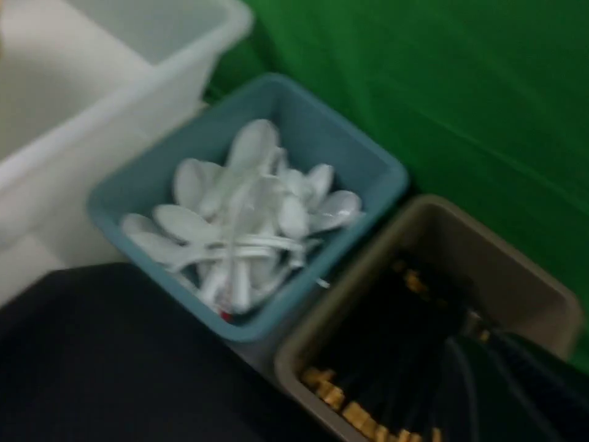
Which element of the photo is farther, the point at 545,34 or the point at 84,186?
the point at 84,186

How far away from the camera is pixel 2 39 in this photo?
738 mm

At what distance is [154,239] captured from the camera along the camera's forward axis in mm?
594

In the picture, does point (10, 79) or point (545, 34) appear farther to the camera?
point (10, 79)

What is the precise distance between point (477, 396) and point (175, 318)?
0.517 m

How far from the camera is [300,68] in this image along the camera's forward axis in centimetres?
63.6

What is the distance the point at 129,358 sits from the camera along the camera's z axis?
1.770ft

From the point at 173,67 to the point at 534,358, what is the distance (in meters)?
0.531

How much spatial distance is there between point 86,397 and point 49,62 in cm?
45.4

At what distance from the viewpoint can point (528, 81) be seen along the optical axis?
0.482 meters

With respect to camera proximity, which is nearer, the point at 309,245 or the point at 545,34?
the point at 545,34

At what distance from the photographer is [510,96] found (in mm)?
502

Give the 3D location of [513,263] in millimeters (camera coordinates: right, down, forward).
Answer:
(235, 45, 603)

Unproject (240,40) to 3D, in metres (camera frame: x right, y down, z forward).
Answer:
(-0.063, -0.213, 0.661)

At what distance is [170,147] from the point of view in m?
0.593

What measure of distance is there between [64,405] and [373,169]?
15.90 inches

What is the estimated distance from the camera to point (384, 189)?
633 mm

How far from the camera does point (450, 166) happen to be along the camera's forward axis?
0.597 meters

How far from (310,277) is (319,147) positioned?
0.197 meters

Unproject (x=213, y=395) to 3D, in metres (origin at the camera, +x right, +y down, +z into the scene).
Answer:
(-0.079, 0.170, 0.539)

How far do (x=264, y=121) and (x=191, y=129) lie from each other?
11.0 centimetres
